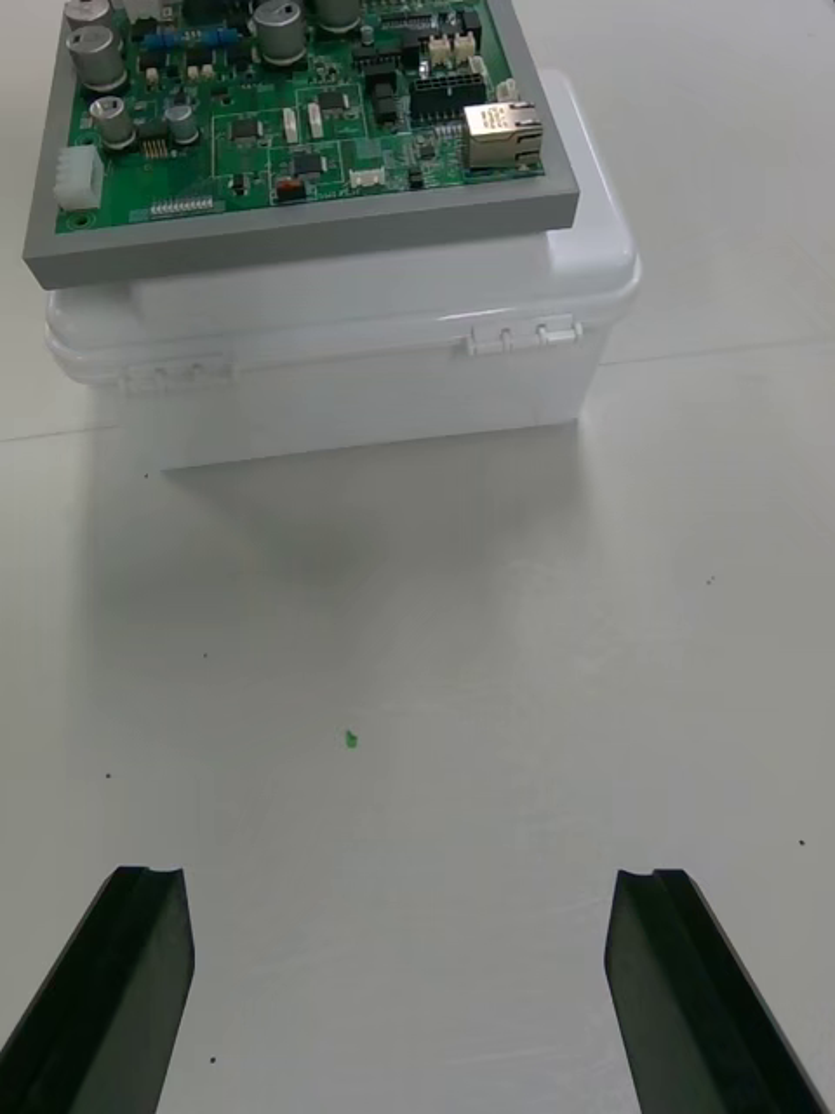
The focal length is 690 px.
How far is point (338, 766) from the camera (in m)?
0.310
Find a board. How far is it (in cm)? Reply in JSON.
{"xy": [225, 167], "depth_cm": 24.5}
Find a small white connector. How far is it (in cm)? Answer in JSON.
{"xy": [79, 180], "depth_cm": 23.2}
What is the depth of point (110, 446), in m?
0.385
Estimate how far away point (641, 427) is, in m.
0.383
